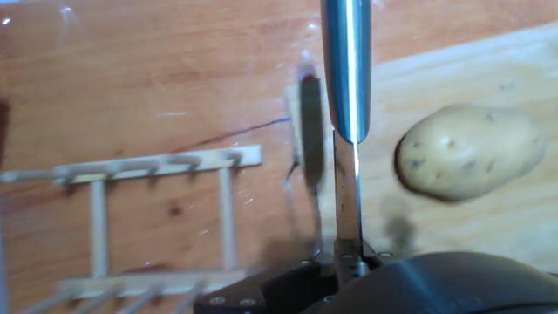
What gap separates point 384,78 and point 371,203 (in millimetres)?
126

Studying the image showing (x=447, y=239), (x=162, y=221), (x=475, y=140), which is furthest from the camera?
(x=162, y=221)

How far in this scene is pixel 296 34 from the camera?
420mm

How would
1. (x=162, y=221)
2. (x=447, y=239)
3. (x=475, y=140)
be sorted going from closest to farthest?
1. (x=475, y=140)
2. (x=447, y=239)
3. (x=162, y=221)

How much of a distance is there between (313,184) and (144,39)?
9.38 inches

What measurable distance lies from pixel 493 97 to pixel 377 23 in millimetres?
138

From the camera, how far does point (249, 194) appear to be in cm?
41.4

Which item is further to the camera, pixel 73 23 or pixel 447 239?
pixel 73 23

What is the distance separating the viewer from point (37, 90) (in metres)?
0.426

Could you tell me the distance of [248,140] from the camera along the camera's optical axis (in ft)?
1.368

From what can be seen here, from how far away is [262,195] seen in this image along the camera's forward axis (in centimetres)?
41.3

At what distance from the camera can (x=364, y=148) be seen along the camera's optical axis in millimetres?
397

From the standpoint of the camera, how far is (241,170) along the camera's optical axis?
1.362ft

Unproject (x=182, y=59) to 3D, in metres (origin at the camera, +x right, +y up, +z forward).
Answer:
(-0.109, 0.106, 0.423)

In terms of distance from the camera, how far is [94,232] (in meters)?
0.407

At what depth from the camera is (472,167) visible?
1.091 ft

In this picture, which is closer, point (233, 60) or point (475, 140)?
point (475, 140)

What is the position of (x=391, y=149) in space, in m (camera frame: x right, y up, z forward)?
(0.107, 0.009, 0.396)

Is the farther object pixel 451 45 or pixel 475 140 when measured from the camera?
pixel 451 45

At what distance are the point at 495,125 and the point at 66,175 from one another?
385 mm

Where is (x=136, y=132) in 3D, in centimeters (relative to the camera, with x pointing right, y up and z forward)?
(-15.8, 2.8, 42.1)

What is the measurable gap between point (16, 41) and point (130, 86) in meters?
0.137

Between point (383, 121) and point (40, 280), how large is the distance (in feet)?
1.290
